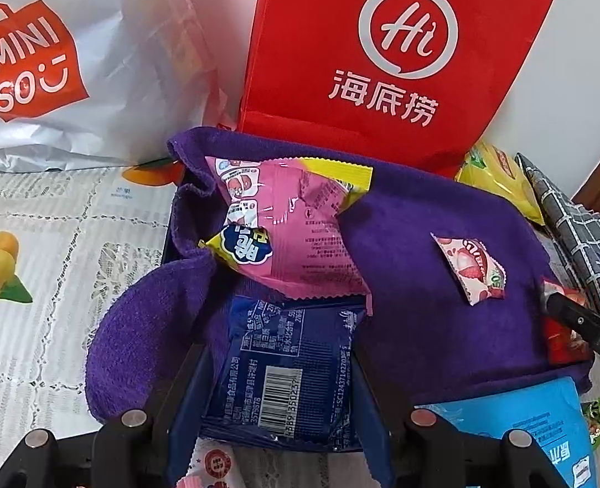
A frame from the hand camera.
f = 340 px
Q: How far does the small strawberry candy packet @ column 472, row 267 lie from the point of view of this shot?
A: Around 24.9 cm
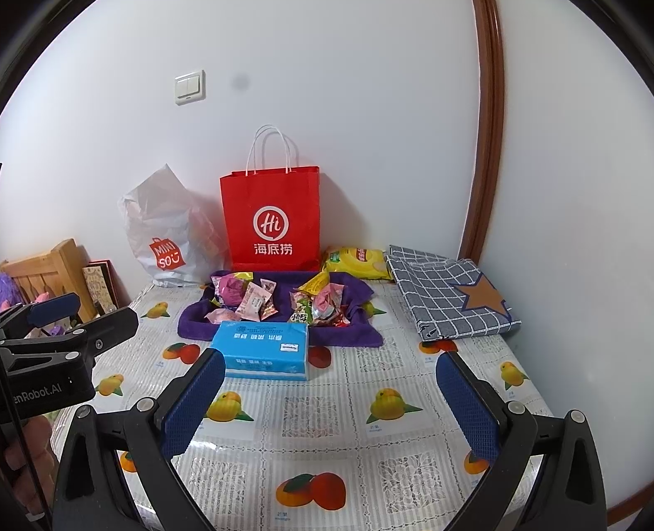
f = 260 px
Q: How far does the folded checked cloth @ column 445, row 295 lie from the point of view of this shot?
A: Around 55.4 cm
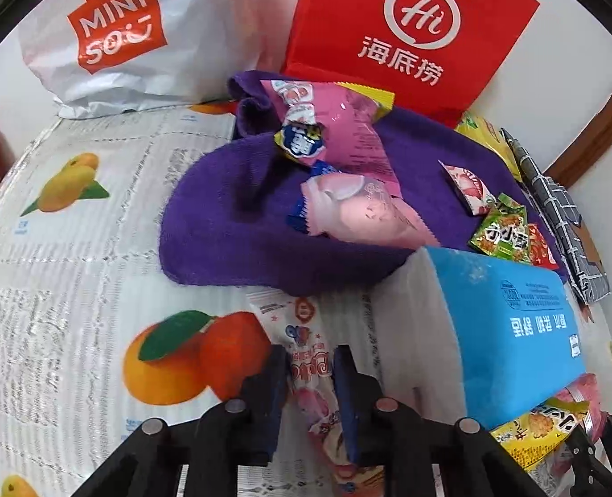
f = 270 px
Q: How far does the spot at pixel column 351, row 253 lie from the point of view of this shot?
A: Around 12.6 cm
